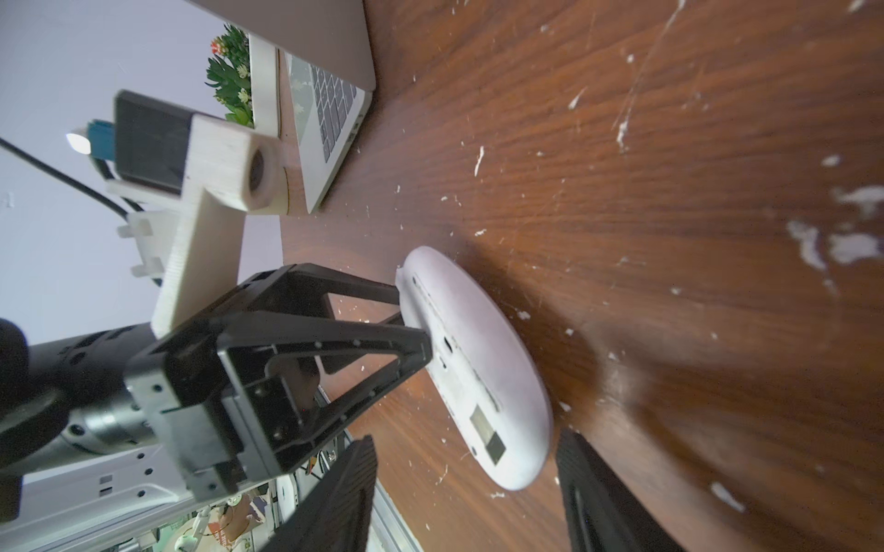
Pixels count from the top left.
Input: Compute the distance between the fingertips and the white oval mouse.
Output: Roughly 3.0cm.
